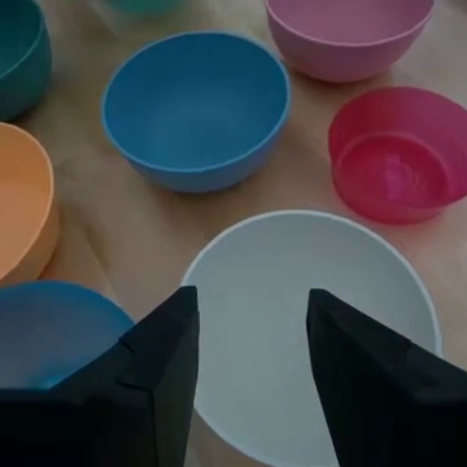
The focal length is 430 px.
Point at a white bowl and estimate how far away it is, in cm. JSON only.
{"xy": [291, 252], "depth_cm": 28.9}
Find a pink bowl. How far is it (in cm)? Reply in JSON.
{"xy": [406, 138], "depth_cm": 37.6}
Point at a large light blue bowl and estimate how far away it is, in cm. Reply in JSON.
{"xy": [196, 101], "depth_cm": 39.8}
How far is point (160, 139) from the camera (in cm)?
38.8
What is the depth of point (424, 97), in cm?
34.7
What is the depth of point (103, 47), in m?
0.484
